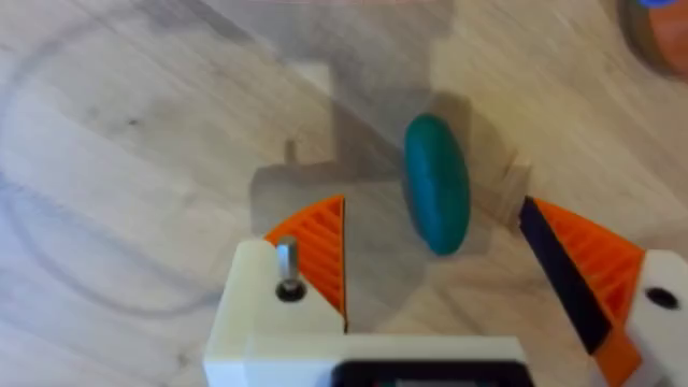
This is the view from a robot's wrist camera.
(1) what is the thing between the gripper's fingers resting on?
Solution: a pale wooden surface
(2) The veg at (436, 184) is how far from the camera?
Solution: 225 millimeters
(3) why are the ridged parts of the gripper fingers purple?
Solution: they're not purple, they're orange
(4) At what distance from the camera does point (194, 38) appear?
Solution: 212 millimeters
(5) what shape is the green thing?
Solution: it's a long, smooth oval with rounded ends.
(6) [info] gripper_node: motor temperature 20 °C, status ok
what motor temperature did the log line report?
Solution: 20 °C
